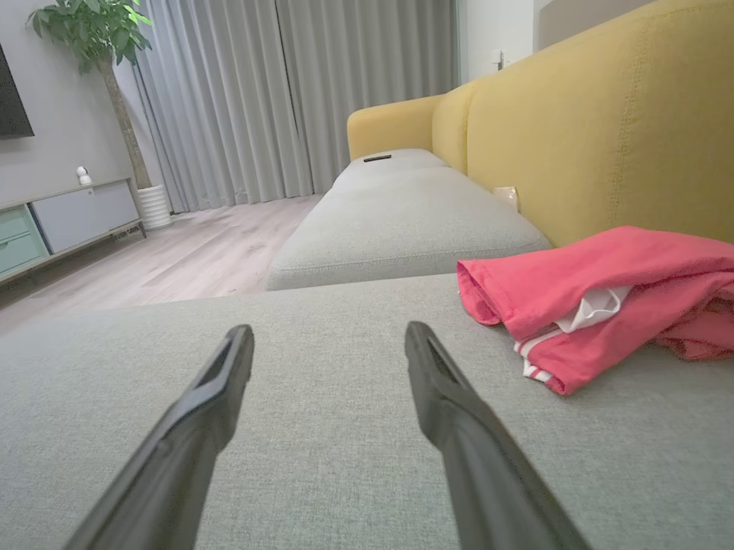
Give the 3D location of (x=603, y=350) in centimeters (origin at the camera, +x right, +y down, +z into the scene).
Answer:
(15.2, 4.9, 25.5)

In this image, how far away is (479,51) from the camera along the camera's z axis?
2.700 metres

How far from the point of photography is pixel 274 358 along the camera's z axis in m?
0.324

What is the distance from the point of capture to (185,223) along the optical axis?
3366 millimetres

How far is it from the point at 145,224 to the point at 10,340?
3148 mm

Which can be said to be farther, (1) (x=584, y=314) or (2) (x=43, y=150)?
(2) (x=43, y=150)

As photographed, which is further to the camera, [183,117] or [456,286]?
[183,117]

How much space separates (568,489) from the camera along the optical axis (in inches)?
7.74

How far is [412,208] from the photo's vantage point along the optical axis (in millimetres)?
921

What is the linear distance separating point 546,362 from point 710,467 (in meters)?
0.097

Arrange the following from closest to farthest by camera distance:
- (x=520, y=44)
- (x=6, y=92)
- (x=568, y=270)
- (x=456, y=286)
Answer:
1. (x=568, y=270)
2. (x=456, y=286)
3. (x=520, y=44)
4. (x=6, y=92)

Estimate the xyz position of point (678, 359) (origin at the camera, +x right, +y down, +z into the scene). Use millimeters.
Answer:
(220, 60, 281)

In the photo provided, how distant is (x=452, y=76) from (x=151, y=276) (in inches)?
121.17

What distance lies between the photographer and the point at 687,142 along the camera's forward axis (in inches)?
21.85

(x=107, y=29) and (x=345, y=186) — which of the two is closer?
(x=345, y=186)

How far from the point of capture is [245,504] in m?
0.199

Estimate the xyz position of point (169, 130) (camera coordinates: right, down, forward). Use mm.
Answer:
(-2032, -1497, 3776)

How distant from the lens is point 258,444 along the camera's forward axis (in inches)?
9.25

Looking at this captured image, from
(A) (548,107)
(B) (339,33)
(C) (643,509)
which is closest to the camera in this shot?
(C) (643,509)

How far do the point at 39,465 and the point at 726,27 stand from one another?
0.870 metres

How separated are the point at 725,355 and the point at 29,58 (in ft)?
12.165

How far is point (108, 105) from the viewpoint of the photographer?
10.388ft

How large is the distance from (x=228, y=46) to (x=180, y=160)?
1188 mm
